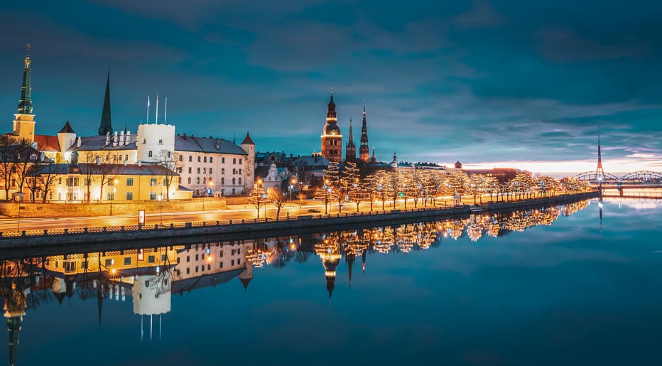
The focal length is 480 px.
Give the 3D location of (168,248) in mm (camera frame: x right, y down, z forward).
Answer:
(-12499, 5081, 38575)

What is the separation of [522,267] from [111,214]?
39941 millimetres

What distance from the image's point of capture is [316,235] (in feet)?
159

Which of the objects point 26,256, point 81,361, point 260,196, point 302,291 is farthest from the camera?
point 260,196

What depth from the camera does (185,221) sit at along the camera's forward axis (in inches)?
1898

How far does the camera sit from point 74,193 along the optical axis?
5570 centimetres

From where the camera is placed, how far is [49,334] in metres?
19.3

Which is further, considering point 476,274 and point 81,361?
point 476,274

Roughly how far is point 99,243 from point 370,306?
23.6 metres

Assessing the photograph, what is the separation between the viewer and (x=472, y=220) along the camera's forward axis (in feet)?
222

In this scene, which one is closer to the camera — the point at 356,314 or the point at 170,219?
the point at 356,314

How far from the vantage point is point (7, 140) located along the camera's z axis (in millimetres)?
55192

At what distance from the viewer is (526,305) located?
23067 millimetres

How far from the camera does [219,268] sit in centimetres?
3207

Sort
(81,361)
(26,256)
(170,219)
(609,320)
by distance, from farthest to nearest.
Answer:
(170,219), (26,256), (609,320), (81,361)

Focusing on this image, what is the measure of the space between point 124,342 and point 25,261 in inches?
702

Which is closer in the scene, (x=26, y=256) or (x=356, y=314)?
(x=356, y=314)

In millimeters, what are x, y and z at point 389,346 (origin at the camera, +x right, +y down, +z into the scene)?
(2187, 6019, 17638)

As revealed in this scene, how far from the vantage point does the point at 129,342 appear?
18.5 metres

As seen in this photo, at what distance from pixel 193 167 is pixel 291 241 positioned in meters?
35.7

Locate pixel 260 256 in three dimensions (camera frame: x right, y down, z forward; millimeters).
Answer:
(-5229, 5565, 36784)

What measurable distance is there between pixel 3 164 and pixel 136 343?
1868 inches

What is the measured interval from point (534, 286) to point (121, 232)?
30224 millimetres
